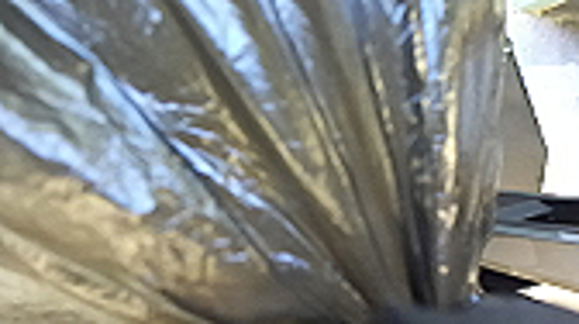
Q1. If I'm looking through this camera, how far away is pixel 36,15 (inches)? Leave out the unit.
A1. 3.3

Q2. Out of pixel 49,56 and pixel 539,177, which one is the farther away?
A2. pixel 539,177

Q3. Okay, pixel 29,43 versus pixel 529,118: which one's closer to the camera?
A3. pixel 29,43

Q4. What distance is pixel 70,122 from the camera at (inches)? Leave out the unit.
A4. 3.5

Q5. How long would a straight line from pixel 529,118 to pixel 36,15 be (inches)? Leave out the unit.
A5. 28.4

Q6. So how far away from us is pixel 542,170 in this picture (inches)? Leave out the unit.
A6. 23.9

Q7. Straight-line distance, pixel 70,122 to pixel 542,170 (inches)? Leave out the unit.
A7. 30.0

